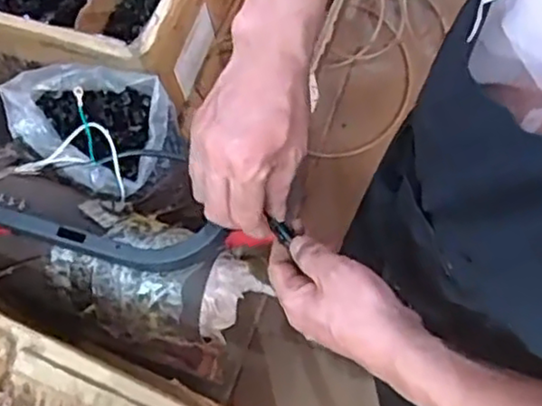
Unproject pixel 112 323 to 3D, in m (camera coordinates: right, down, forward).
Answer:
(-0.148, 0.112, 0.649)

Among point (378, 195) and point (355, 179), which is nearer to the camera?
point (378, 195)

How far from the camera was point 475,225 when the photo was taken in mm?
414

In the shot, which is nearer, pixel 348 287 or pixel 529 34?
pixel 529 34

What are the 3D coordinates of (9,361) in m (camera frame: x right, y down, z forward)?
(-0.205, 0.124, 0.548)

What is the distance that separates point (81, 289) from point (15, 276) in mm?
65

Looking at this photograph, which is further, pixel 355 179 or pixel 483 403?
pixel 355 179

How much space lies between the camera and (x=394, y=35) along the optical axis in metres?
1.66

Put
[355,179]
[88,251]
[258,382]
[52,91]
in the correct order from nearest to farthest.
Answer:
[88,251] → [52,91] → [258,382] → [355,179]

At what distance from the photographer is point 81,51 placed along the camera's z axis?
0.73m

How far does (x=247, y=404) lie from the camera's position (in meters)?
1.32

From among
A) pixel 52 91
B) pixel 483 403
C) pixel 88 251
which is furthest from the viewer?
pixel 52 91

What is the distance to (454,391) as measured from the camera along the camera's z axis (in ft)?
1.54

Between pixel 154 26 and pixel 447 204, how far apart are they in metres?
0.41

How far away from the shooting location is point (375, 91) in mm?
1640

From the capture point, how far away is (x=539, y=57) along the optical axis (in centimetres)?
33.8

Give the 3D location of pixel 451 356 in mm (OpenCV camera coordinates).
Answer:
(129, 109, 488)

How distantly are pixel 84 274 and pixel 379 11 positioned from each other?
1.26 metres

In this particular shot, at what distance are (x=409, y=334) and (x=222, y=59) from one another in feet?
1.65

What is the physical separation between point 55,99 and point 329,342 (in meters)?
0.42

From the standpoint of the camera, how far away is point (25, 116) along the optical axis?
0.72 metres

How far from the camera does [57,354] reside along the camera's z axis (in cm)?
54.0
